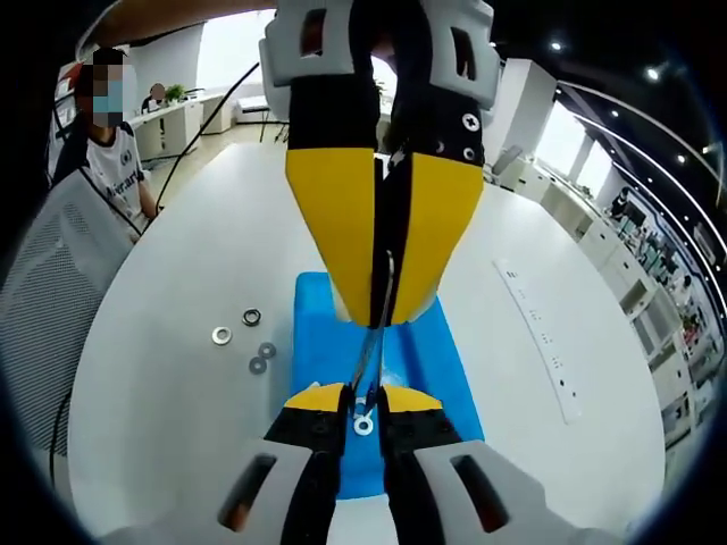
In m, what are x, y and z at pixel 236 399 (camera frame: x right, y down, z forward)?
(-0.103, 0.097, 0.154)

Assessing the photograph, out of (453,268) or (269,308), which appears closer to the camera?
(269,308)

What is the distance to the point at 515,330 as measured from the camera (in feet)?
0.89

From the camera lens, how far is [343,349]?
0.683 ft

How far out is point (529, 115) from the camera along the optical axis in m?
2.56

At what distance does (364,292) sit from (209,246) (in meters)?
0.28

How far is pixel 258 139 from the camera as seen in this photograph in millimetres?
2774

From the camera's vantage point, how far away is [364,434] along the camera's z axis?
156 millimetres

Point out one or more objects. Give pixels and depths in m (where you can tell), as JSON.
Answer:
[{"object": "washer", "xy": [364, 426], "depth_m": 0.163}, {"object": "container", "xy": [437, 376], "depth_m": 0.181}, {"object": "person", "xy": [108, 149]}]

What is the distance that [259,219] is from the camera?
12.40 inches

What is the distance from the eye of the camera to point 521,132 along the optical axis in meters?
2.79

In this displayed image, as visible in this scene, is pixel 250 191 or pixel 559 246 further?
pixel 559 246

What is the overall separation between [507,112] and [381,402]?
435.6cm

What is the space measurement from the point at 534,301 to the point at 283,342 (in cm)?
37.0

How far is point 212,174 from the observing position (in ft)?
1.30

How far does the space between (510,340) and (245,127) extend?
4630 mm

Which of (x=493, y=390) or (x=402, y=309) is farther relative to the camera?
(x=493, y=390)

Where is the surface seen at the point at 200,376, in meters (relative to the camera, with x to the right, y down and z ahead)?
(-0.140, 0.084, 0.156)
